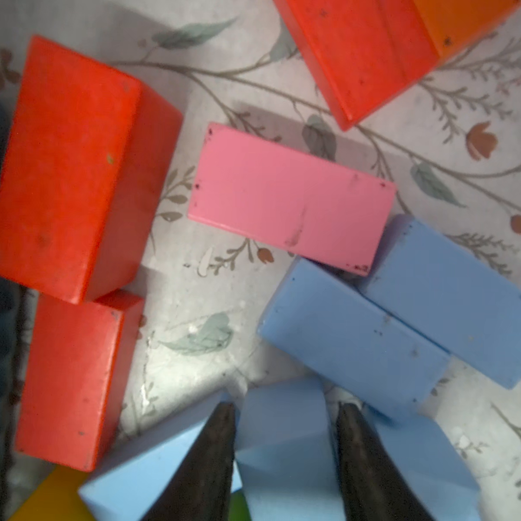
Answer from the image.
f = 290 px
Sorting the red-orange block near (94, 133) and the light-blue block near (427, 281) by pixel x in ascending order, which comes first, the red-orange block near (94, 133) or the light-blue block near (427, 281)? the red-orange block
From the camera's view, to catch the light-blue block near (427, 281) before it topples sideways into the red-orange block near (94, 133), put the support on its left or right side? left
